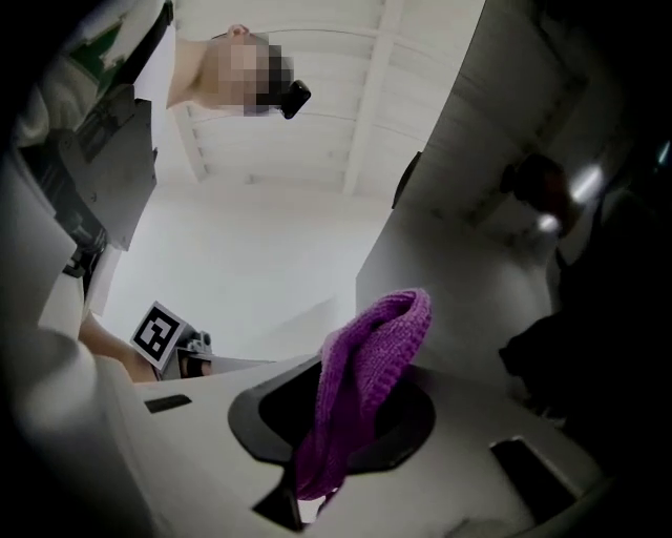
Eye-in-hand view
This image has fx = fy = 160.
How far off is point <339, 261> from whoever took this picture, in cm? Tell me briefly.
Point <339, 261> sits 114.5 cm from the camera.
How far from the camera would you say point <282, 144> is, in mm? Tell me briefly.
Point <282, 144> lies at roughly 1311 mm from the camera.
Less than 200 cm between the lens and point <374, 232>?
Yep.
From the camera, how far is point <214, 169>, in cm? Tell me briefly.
From the viewpoint of this photo, point <214, 169> is 148.8 cm away.
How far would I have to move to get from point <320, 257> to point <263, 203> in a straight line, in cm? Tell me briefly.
The distance from point <320, 257> to point <263, 203> is 83.6 cm.
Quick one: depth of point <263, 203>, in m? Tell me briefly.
From the lens, point <263, 203> is about 1.371 m away.
